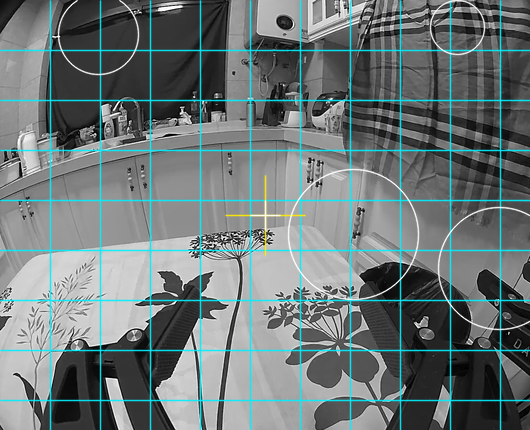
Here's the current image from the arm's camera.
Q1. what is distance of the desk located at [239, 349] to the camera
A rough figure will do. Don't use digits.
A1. Twenty-two centimetres

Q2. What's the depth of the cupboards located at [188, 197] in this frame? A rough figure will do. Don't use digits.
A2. One hundred eleven centimetres

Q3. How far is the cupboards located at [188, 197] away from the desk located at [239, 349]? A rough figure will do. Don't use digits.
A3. Ninety-nine centimetres

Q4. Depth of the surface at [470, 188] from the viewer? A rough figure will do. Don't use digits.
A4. Thirty-two centimetres

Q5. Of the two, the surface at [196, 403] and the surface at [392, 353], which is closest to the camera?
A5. The surface at [392, 353]

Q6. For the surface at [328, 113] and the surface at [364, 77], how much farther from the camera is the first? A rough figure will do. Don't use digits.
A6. Fifty-two centimetres

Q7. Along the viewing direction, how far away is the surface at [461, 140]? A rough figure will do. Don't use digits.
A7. Thirty-two centimetres

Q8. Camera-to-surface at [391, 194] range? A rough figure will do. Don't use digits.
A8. Sixty centimetres

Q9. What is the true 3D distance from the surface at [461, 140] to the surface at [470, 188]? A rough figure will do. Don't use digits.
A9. Ten centimetres

